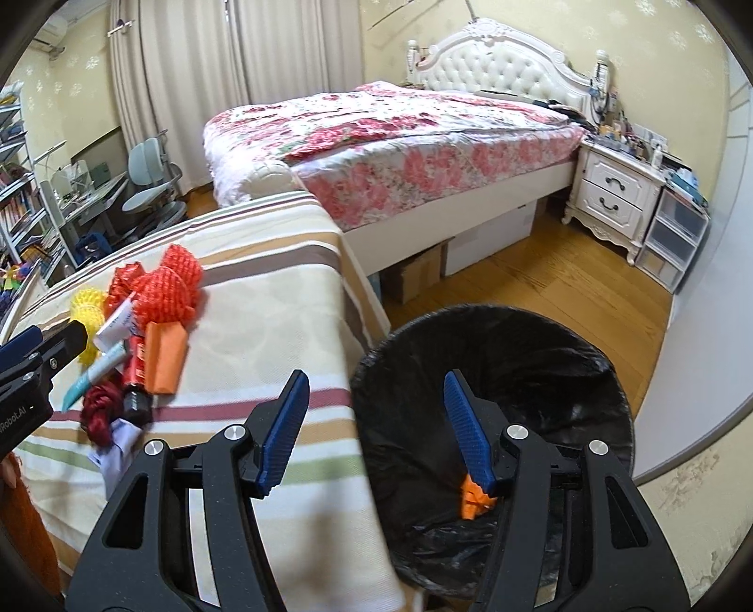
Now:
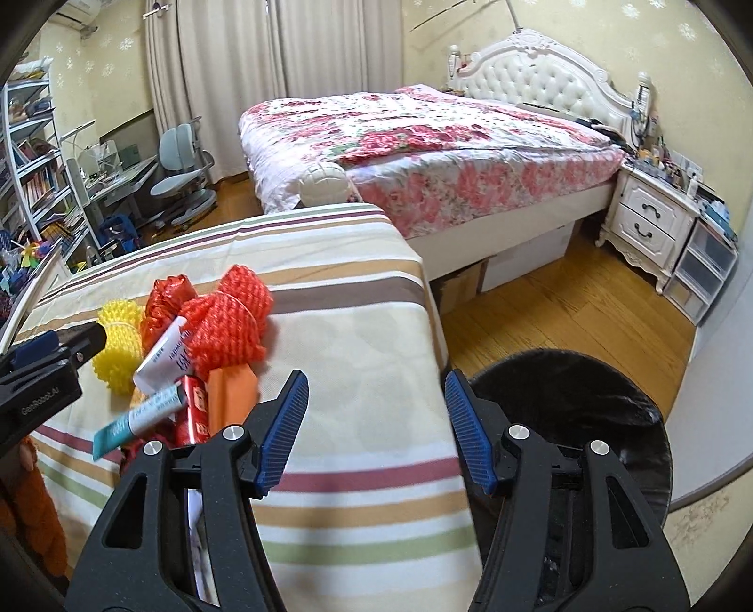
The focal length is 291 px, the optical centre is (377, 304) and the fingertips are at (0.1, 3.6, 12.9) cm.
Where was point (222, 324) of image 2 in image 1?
[158, 288]
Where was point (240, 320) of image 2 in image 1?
[172, 285]
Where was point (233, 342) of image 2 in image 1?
[165, 302]
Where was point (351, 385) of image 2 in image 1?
[258, 331]
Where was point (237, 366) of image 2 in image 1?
[171, 323]
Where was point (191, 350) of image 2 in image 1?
[136, 311]
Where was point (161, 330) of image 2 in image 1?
[117, 304]
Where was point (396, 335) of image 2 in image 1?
[300, 289]
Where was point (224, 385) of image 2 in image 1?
[159, 336]
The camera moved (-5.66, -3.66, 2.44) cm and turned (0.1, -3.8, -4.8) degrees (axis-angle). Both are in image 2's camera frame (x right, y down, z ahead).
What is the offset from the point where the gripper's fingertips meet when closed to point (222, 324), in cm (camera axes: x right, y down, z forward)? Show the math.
In image 1: (158, 288)
Lens distortion: too large to triangulate
Depth ≈ 15.6 cm
Right of the camera ≈ -9.2 cm
Down from the camera ≈ 1.2 cm
Offset = (right, down, depth) - fingertips = (-9.2, 1.2, 15.6) - (0.1, 3.6, 12.9) = (-9.3, -2.4, 2.7) cm
Is that point where the fingertips would close? no
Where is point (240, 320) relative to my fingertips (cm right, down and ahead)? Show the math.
In image 1: (172, 285)
Lens distortion: too large to triangulate
Depth ≈ 16.4 cm
Right of the camera ≈ -8.4 cm
Down from the camera ≈ 1.0 cm
Offset = (right, down, depth) - fingertips = (-8.4, 1.0, 16.4) - (0.1, 3.6, 12.9) = (-8.5, -2.6, 3.5) cm
Is that point where the fingertips would close? no
